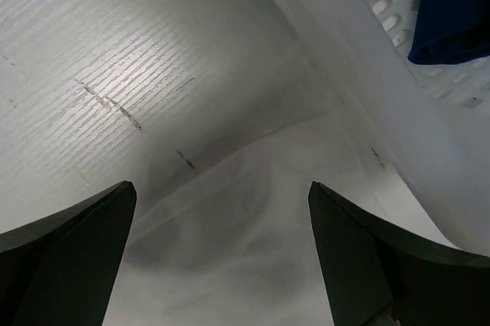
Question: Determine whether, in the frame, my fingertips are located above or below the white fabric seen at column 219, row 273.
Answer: Above

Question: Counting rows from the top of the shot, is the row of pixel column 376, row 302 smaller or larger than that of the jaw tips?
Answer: Larger

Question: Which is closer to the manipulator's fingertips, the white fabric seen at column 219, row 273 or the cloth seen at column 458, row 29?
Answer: The white fabric

